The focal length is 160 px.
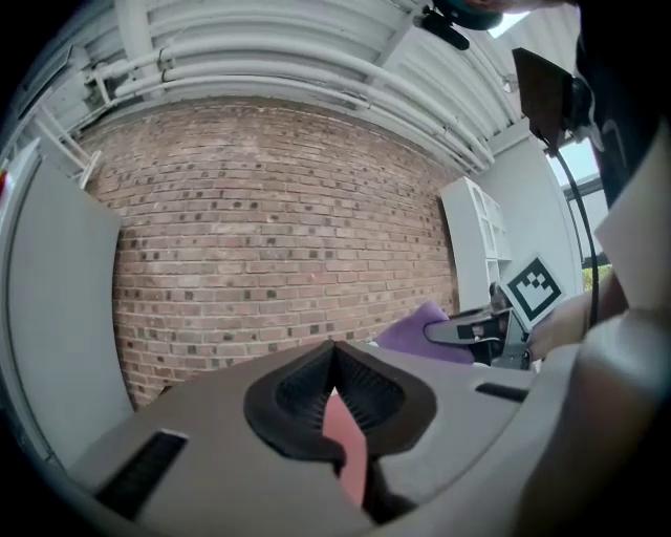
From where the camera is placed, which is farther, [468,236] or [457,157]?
[457,157]

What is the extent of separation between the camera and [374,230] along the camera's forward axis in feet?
2.96

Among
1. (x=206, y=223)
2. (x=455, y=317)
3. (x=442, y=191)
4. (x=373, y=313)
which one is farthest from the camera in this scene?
(x=442, y=191)

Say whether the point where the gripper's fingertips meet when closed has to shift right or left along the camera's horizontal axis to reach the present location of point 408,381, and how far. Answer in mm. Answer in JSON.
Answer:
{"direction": "right", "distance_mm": 24}

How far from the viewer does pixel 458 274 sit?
41.23 inches

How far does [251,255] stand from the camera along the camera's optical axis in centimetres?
64.7

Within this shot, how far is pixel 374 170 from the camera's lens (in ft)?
3.25

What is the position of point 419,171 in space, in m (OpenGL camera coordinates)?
(0.791, 0.853, -1.209)

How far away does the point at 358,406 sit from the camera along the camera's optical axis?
0.08 meters

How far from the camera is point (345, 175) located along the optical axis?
2.924 ft

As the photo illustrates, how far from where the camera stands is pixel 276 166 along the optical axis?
2.442 feet

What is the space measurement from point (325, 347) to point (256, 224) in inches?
27.96

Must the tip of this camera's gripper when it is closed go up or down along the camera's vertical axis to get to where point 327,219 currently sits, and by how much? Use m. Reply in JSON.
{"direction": "up", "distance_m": 0.290}

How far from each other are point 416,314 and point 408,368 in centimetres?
18.6

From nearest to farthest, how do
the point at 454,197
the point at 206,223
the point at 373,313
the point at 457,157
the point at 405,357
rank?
1. the point at 405,357
2. the point at 206,223
3. the point at 373,313
4. the point at 454,197
5. the point at 457,157

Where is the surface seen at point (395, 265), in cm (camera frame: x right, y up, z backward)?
(38.1, -0.4, -91.9)

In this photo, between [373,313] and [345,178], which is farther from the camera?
[345,178]

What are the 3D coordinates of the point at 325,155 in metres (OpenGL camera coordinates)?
(-0.044, 0.678, -0.865)

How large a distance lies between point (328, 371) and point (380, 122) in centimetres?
174.3

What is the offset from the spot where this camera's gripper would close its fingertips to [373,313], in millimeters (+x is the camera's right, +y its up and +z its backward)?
(213, -205, -708)

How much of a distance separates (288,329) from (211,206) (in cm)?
67.3

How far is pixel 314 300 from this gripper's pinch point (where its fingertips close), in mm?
624

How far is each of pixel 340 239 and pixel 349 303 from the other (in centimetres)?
33.1

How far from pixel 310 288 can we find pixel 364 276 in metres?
0.29

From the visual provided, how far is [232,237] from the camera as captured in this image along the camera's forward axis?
2.053ft

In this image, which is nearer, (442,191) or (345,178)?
(345,178)

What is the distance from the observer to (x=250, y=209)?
67.0 centimetres
